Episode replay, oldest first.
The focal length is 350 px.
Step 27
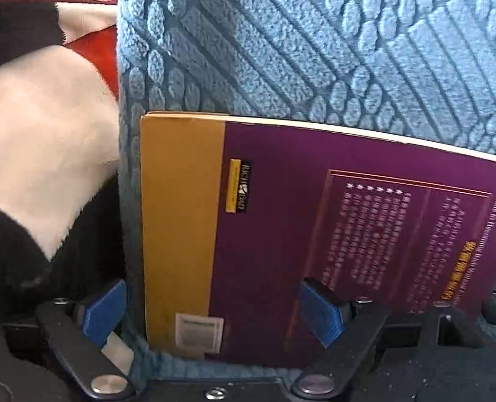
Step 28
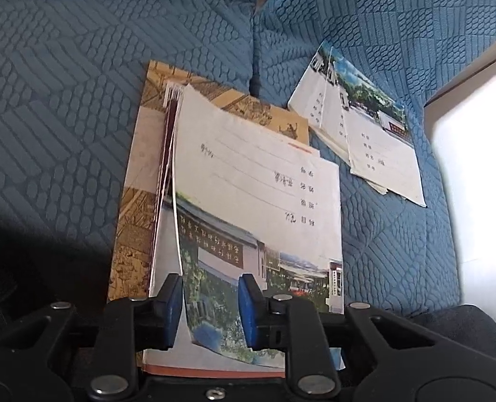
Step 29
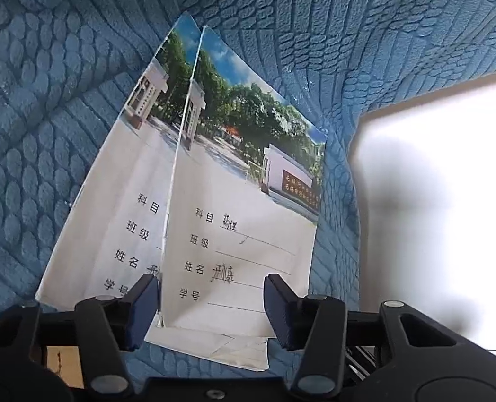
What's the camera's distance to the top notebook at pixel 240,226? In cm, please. 23.4
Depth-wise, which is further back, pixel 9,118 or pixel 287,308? pixel 9,118
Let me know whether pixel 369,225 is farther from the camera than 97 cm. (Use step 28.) No
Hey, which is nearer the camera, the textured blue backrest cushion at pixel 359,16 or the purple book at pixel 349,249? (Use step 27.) textured blue backrest cushion
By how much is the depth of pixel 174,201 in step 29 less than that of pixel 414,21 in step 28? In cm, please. 25.4
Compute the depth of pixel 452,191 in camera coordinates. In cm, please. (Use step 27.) 16.3
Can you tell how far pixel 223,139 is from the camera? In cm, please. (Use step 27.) 15.6
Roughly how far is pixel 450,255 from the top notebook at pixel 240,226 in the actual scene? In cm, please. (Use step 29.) 31.1
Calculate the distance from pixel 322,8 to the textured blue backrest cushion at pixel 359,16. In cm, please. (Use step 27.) 1.7
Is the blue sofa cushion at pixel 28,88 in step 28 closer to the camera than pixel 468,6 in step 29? No
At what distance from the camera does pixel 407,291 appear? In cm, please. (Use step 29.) 42.7
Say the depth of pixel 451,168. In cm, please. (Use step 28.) 62.3
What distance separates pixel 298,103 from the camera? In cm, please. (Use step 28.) 40.7
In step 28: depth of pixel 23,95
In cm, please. 23.7
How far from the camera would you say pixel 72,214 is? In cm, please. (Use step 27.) 15.5
